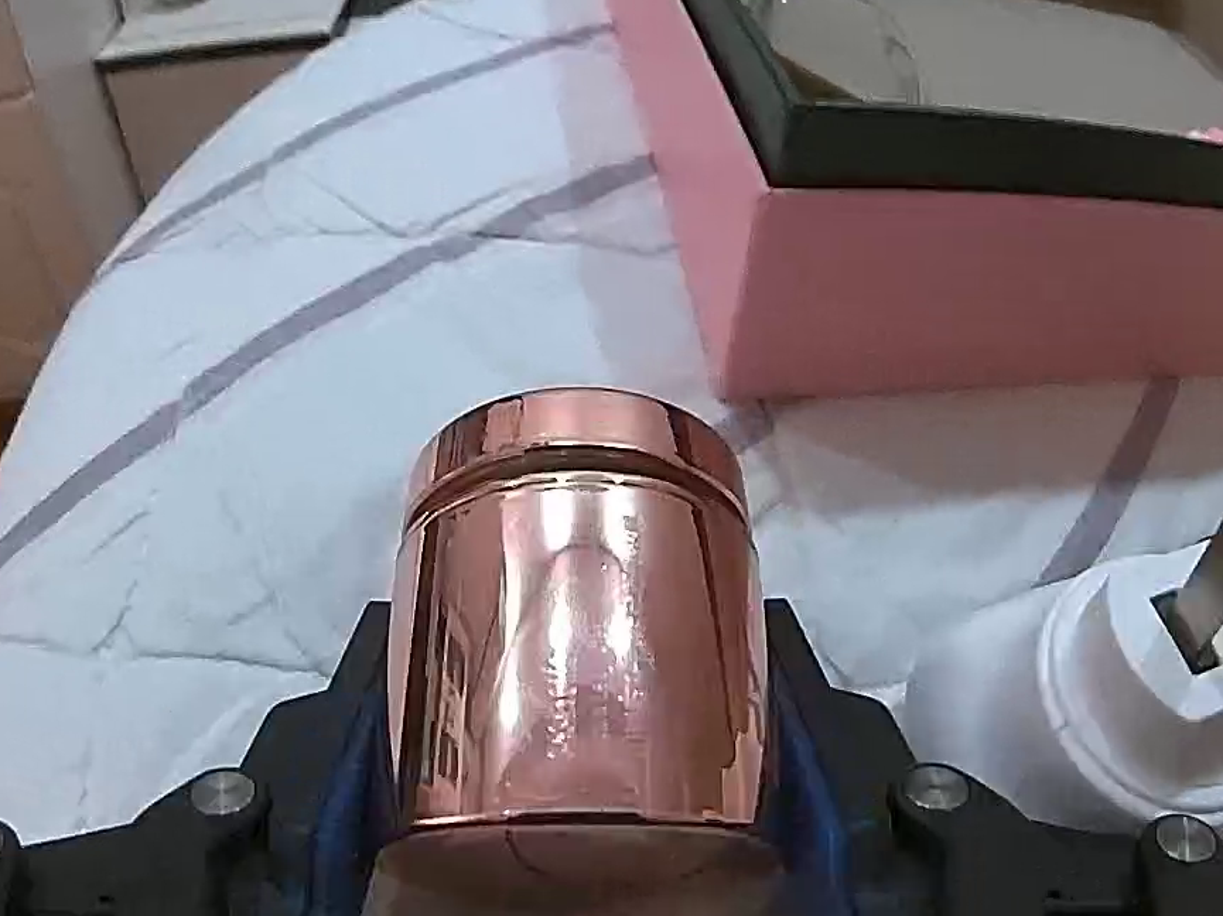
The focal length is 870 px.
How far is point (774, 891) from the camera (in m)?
0.096
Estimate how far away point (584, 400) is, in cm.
10.3
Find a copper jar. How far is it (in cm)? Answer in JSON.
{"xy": [577, 711], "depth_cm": 8.1}
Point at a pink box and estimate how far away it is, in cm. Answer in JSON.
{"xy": [860, 246], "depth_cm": 13.1}
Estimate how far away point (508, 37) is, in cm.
24.6
